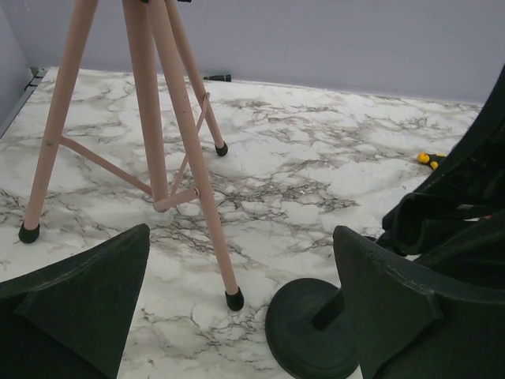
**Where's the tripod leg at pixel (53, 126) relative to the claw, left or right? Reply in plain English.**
Relative to the end effector, the tripod leg at pixel (53, 126) falls on the left.

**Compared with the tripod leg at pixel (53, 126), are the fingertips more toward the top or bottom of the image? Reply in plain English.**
The fingertips are closer to the bottom edge than the tripod leg at pixel (53, 126).

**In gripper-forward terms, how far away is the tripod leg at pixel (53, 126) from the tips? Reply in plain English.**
Depth-wise, along the approach, the tripod leg at pixel (53, 126) lies in front of the fingers by 0.136 meters.

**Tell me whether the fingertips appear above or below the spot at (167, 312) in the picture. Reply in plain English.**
In the picture, the fingertips are above the spot at (167, 312).

